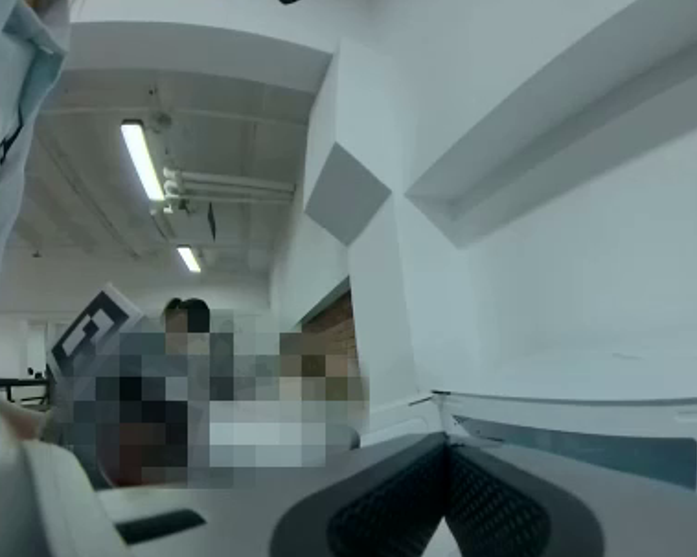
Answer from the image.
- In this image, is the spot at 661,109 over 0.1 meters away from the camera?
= yes
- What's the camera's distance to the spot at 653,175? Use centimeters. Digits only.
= 24.6
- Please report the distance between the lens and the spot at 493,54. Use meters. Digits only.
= 0.399
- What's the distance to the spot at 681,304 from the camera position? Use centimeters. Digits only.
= 20.7
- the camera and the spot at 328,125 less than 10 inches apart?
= no
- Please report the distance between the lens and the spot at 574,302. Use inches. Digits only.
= 15.2
